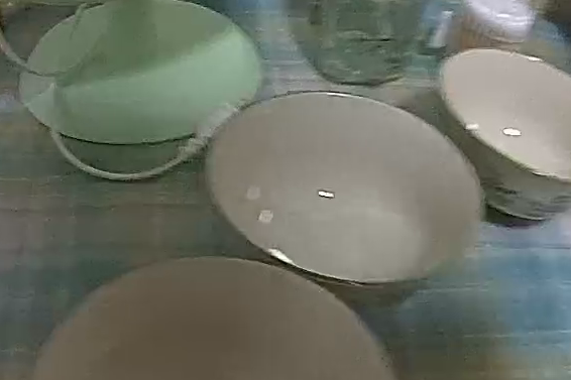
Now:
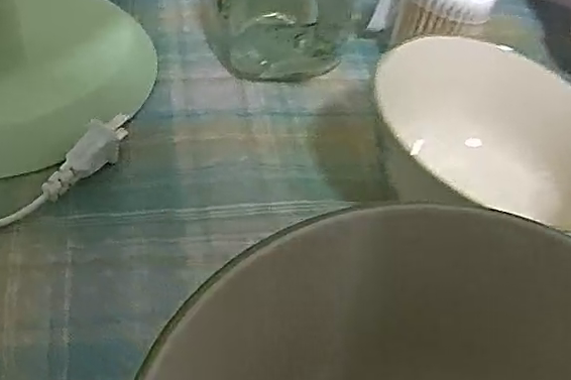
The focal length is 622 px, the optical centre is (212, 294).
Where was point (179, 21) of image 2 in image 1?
[275, 34]
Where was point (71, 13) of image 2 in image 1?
[191, 19]
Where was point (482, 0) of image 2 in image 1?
[521, 24]
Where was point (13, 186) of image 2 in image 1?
[150, 150]
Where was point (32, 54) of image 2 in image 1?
[163, 50]
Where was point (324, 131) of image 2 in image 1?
hidden
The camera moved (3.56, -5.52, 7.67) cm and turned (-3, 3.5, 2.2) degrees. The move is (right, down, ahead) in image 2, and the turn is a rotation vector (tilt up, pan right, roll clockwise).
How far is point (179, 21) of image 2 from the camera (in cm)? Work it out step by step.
Match in image 1: (275, 34)
Lens distortion: too large to triangulate
Depth ≈ 38.4 cm
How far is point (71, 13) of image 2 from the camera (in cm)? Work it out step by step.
Match in image 1: (191, 19)
Lens distortion: too large to triangulate
Depth ≈ 35.3 cm
